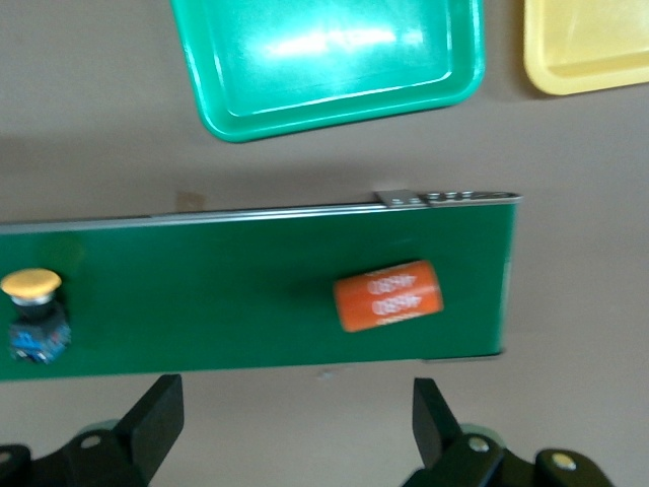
From the viewpoint of someone looking back toward the camera, is the yellow-capped button at <27, 283> on their left or right?
(A) right
(B) left

(A) right

With x growing to the right, is centre_x minus the yellow-capped button at <27, 283>'s x greater than zero?
(A) yes
(B) no

(A) yes

Would you need to add to the yellow tray at <584, 45>'s x-coordinate to reach the centre's x?
(A) no
(B) yes

(A) no

